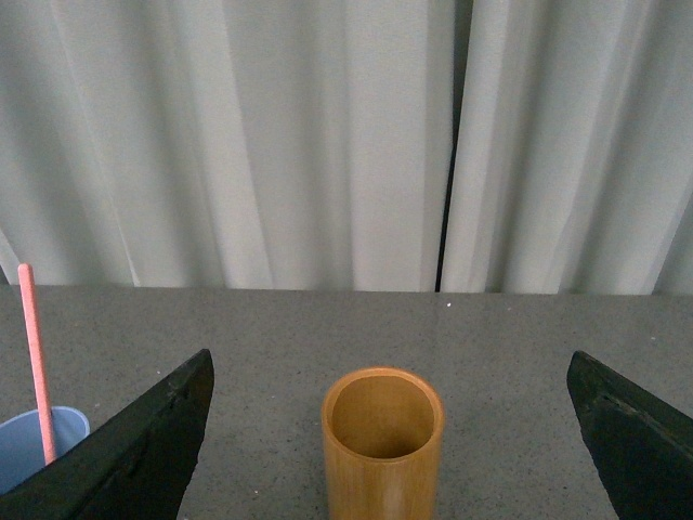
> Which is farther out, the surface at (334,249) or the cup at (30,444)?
The surface at (334,249).
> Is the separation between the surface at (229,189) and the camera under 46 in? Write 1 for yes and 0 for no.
1
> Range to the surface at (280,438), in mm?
421 mm.
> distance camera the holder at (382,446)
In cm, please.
33.7 cm.
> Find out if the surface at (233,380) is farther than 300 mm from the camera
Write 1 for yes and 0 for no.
1
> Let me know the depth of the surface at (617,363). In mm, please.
502 mm.
